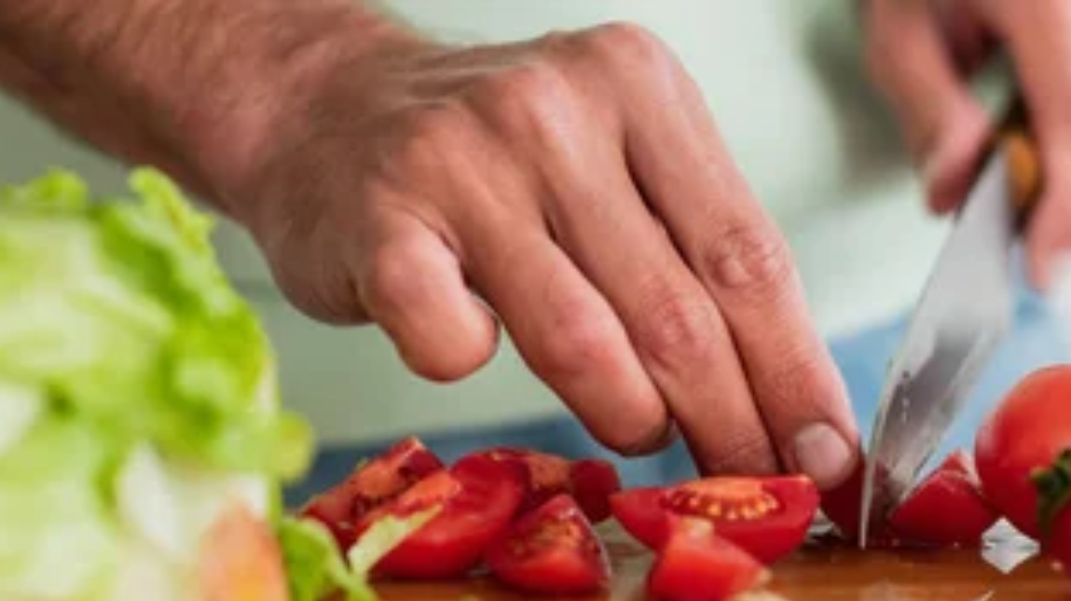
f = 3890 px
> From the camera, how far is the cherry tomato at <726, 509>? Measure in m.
0.959 meters
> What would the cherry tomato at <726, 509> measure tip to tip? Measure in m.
0.050 meters
